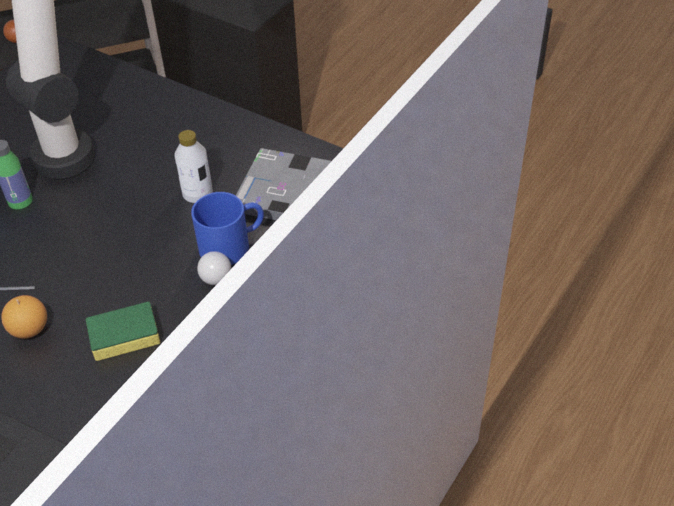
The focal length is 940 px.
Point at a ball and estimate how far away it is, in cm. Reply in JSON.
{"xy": [213, 267], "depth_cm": 156.2}
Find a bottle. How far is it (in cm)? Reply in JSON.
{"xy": [192, 167], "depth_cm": 167.7}
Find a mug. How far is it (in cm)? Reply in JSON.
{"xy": [221, 216], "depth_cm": 166.1}
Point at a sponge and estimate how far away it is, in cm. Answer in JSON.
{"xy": [122, 331], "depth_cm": 149.9}
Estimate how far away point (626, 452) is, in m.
2.252
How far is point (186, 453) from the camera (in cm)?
92.5
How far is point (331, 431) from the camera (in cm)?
128.5
